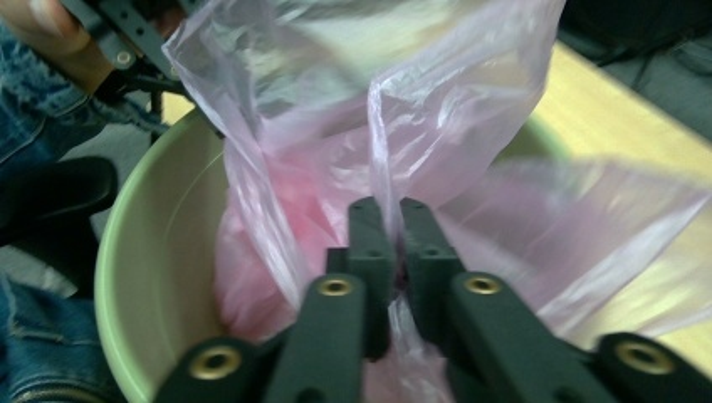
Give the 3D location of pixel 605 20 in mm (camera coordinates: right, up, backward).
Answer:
(960, 693, -1391)

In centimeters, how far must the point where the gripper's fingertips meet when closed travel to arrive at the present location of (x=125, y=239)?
12.9

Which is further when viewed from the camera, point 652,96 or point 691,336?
point 652,96

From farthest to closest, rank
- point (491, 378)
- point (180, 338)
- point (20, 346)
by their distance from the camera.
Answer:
point (20, 346) > point (180, 338) > point (491, 378)

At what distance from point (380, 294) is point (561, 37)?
180.9 cm

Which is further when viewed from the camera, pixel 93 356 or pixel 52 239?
pixel 52 239

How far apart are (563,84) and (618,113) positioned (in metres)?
0.078

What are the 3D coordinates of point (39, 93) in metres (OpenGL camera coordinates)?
(-0.216, 0.074, -0.248)

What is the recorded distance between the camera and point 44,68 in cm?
23.2

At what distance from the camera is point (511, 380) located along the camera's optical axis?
0.049 meters

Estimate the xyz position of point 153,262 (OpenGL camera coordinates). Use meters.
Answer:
(-0.102, -0.031, -0.185)

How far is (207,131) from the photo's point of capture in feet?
0.703

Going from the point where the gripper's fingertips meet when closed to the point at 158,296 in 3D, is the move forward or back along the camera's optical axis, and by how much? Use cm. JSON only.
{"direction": "forward", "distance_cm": 6.9}

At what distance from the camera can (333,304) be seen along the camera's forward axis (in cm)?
6.5

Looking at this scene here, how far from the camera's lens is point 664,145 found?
1.403ft

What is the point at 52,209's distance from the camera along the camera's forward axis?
1.337 ft

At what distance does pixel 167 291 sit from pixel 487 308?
17.6 cm

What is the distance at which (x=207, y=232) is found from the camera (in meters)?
0.229

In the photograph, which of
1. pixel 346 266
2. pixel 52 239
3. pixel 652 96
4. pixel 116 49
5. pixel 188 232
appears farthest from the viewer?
pixel 652 96

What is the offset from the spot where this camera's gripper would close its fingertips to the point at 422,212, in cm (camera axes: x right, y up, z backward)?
(1.0, 0.3, 1.1)

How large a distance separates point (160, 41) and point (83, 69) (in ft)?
0.404

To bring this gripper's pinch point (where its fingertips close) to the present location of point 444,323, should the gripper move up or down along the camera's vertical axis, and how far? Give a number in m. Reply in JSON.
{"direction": "down", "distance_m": 0.020}

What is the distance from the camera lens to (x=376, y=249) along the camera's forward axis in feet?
0.267

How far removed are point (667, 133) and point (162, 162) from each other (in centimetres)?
54.2

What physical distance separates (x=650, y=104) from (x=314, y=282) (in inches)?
69.21

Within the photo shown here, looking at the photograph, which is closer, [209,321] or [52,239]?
[209,321]

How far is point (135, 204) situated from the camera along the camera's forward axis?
0.179 meters
